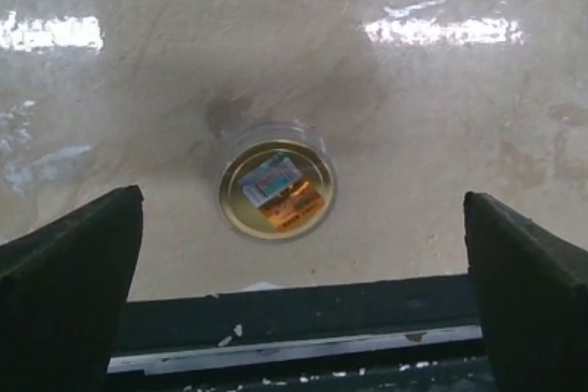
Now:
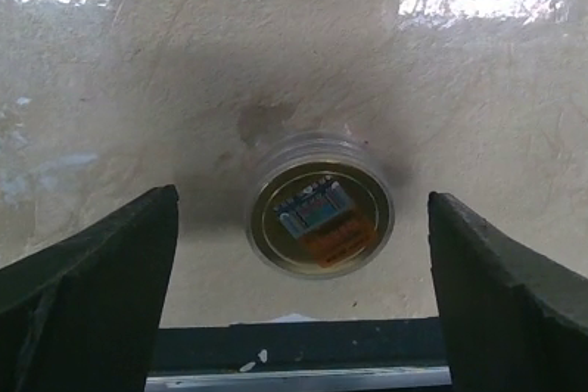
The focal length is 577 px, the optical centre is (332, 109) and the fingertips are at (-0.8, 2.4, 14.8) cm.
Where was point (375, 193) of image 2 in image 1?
[320, 167]
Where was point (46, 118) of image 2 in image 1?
[47, 117]
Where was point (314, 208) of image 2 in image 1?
[270, 180]
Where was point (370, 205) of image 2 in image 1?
[316, 177]
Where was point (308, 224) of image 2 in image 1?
[266, 194]
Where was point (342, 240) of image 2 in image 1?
[295, 207]
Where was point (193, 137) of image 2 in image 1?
[170, 129]
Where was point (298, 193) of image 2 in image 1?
[256, 168]
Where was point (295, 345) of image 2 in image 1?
[266, 317]
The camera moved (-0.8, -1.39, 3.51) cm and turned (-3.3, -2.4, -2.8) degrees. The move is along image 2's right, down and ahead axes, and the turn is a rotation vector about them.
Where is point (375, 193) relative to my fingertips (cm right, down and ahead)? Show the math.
Match in image 1: (320, 167)
Lens distortion: small
Corrected for the turn = (320, 167) rotated by (3.3, 2.4, 2.8) degrees = (342, 134)
Disparity in y = 134 - 193 = -59 px
Pixels from centre = 134 - 109 = 25 px
Depth = (focal length * move down - pixels from centre * move ahead) / disparity = (577 * (-1.39) - 25 * 3.51) / (-59) = (-802.03 - 87.75) / (-59) = -889.78 / (-59) = 15.1 cm
Right of the camera = (x - centre x) * depth / focal length = (375 - 332) * 15.1 / 577 = 1.1 cm
Down from the camera = (y - centre y) * depth / focal length = (193 - 109) * 15.1 / 577 = 2.2 cm
Offset = (right, down, depth) - fingertips = (1.1, 2.2, 15.1) - (-0.8, 2.4, 14.8) = (1.9, -0.2, 0.3) cm
Between the fingers? yes
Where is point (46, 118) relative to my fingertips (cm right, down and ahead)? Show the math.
Match in image 1: (47, 117)
Lens distortion: small
Corrected for the turn = (47, 117) rotated by (3.3, 2.4, 2.8) degrees = (77, 71)
Disparity in y = 71 - 118 = -47 px
Pixels from centre = 71 - 109 = -38 px
Depth = (focal length * move down - pixels from centre * move ahead) / disparity = (577 * (-1.39) - (-38) * 3.51) / (-47) = (-802.03 - (-133.38)) / (-47) = -668.65 / (-47) = 14.2 cm
Right of the camera = (x - centre x) * depth / focal length = (46 - 332) * 14.2 / 577 = -7.0 cm
Down from the camera = (y - centre y) * depth / focal length = (118 - 109) * 14.2 / 577 = 0.2 cm
Offset = (right, down, depth) - fingertips = (-7.0, 0.2, 14.2) - (-0.8, 2.4, 14.8) = (-6.2, -2.2, -0.6) cm
Between the fingers? no
